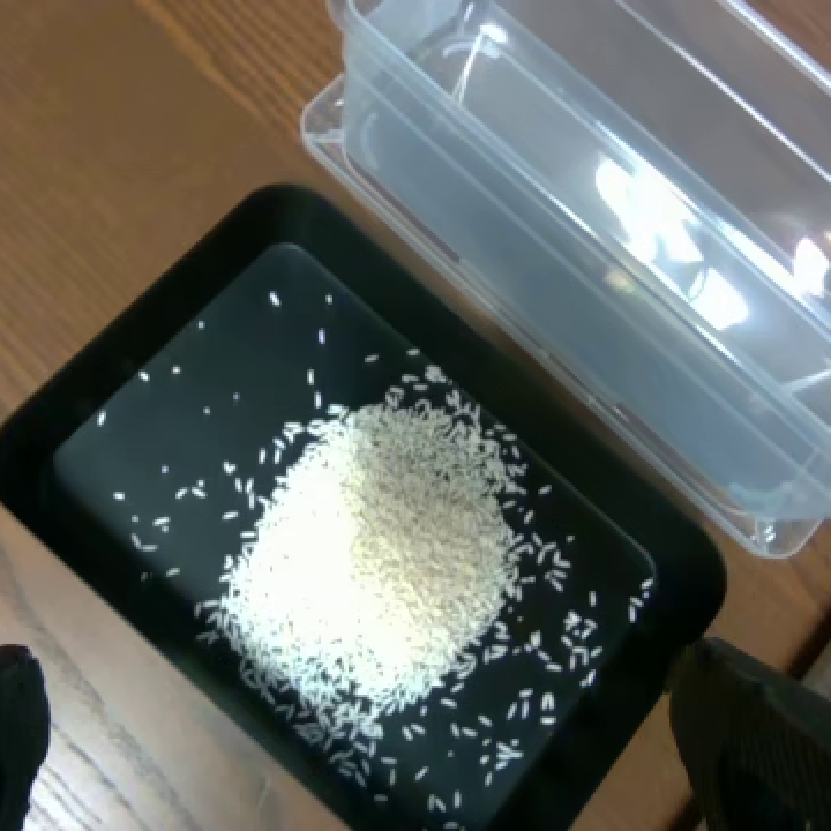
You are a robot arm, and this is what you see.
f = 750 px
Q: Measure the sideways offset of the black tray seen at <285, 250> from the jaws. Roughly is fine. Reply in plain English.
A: 3 centimetres to the left to line up with the black tray seen at <285, 250>.
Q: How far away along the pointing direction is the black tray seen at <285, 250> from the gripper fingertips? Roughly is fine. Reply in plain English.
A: Something like 30 centimetres.
